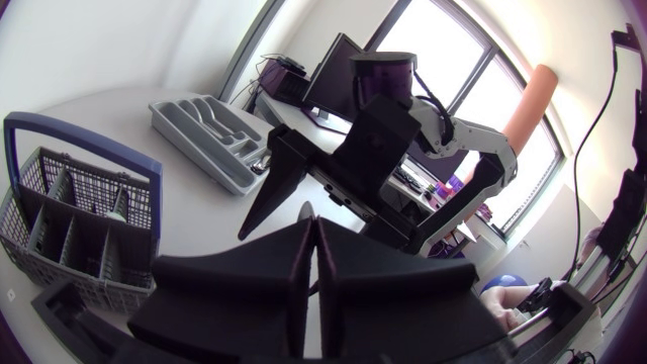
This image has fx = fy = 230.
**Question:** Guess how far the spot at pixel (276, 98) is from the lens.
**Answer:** 133.5 centimetres

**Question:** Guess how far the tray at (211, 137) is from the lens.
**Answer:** 54.3 centimetres

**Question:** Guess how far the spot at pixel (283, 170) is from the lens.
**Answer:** 18.1 centimetres

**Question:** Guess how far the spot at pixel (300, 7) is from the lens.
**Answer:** 161.9 centimetres

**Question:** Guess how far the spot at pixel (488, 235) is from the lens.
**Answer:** 254.9 centimetres

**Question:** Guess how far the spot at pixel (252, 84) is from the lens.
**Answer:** 142.6 centimetres

